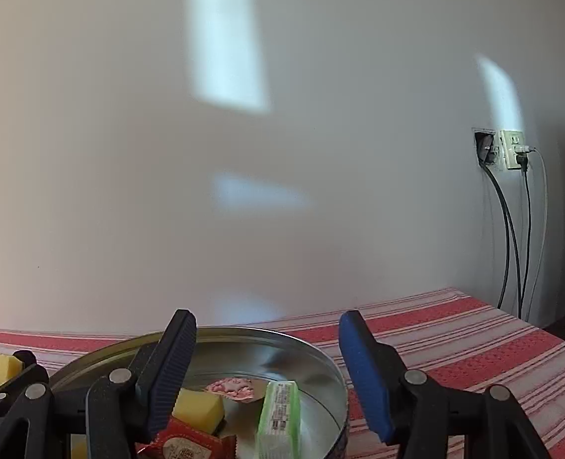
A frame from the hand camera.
<question>Check if the surface at x=371, y=2 is closer to camera than the surface at x=471, y=287. (Y/N)</question>
<answer>Y</answer>
<question>What is the depth value of the surface at x=396, y=225? Use cm. Answer in a sentence.</question>
<answer>In this image, the depth of the surface at x=396, y=225 is roughly 50.4 cm.</answer>
<question>Which one is deeper in the image, the surface at x=72, y=328 or the surface at x=270, y=418? Answer in a sentence.</question>
<answer>For the surface at x=270, y=418 versus the surface at x=72, y=328, the deeper object is the surface at x=72, y=328.</answer>
<question>How far is the surface at x=312, y=129 from me, looking through this camera? Use cm. Answer in a sentence.</question>
<answer>The camera is separated from the surface at x=312, y=129 by 46.9 cm.</answer>
